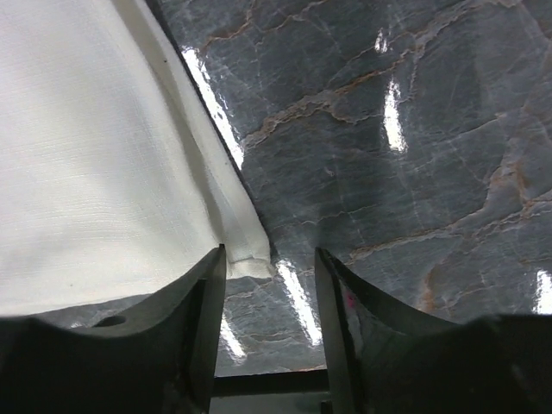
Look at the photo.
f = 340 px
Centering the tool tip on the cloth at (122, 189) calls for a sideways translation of 6.7 cm left.
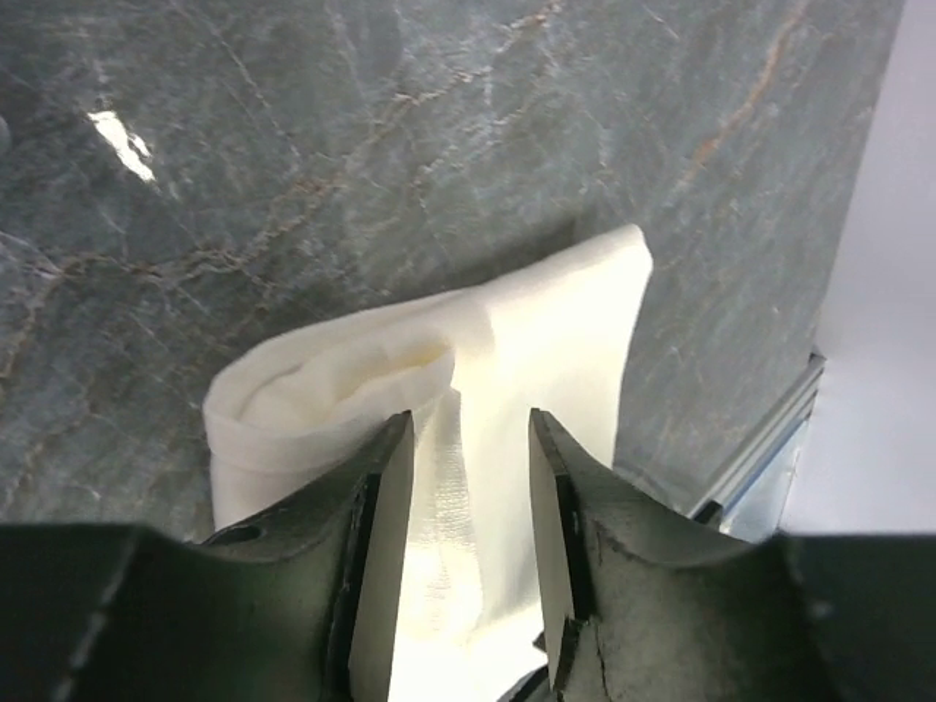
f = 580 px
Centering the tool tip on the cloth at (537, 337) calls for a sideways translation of 2.2 cm right.
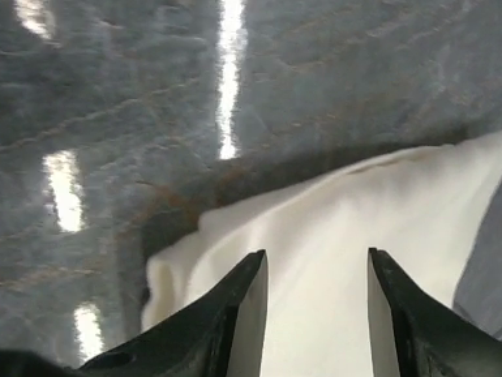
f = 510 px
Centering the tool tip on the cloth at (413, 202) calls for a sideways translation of 5.0 cm right.
